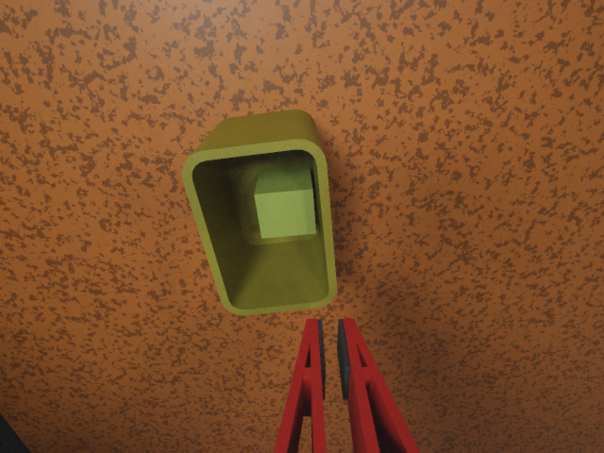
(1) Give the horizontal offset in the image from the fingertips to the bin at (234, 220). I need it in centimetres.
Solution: Left: 5.7cm.
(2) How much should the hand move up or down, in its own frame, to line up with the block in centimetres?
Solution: Up: 2.4cm.
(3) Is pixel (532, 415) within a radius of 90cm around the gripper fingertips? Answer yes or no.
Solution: Yes.
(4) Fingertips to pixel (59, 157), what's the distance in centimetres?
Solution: 21.4cm.
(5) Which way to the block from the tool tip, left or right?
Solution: Left.
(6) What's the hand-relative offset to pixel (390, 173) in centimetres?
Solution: Right: 5.2cm; up: 2.5cm; forward: 12.6cm.
